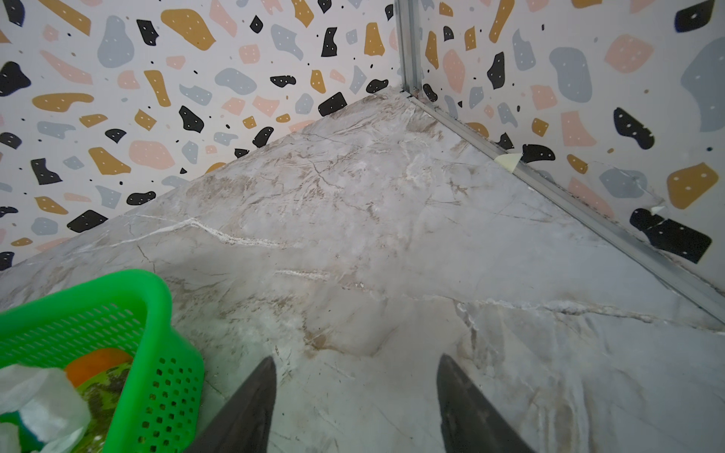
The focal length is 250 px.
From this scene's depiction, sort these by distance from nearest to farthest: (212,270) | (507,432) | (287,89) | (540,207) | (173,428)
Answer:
(507,432) → (173,428) → (540,207) → (212,270) → (287,89)

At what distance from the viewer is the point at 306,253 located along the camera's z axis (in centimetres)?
30.0

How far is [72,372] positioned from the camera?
0.21 meters

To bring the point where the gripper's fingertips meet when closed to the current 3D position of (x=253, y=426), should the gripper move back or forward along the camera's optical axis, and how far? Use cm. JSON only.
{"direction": "back", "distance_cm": 1.9}

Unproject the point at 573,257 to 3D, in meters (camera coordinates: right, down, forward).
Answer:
(0.192, 0.027, 0.225)

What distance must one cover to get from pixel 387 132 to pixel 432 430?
1.169 feet

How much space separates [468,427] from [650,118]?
308mm

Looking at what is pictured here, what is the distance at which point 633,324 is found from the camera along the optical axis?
0.613 ft

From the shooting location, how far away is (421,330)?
0.22 meters

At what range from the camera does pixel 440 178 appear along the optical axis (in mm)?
319

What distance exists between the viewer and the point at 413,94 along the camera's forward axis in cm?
51.1

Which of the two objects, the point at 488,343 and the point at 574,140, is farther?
the point at 574,140

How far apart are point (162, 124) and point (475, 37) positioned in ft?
1.64

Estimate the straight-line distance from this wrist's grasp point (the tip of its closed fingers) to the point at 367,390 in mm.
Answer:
130

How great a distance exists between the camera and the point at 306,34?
0.42m

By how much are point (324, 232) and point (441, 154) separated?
18.6 centimetres

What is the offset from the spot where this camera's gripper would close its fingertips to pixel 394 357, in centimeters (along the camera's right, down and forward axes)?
(3.1, 5.3, 11.7)

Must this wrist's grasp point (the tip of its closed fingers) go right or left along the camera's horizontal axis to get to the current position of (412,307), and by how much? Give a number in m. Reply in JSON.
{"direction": "right", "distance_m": 0.051}

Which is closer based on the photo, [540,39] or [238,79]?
[540,39]

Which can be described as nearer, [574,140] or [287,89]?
[574,140]

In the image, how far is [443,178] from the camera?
0.32 metres

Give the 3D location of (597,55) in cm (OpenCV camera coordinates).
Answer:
(22.8, -15.0, 23.9)

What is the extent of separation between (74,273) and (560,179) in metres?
0.70

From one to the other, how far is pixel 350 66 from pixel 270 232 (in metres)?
0.33

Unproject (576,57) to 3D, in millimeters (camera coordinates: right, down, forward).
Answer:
(221, -157, 255)

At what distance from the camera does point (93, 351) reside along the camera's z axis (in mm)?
230

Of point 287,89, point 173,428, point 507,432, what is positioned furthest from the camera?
point 287,89
